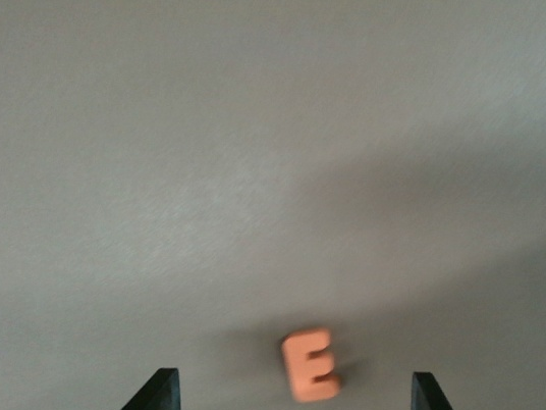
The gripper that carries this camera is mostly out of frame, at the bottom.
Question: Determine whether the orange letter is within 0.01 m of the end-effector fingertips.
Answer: No.

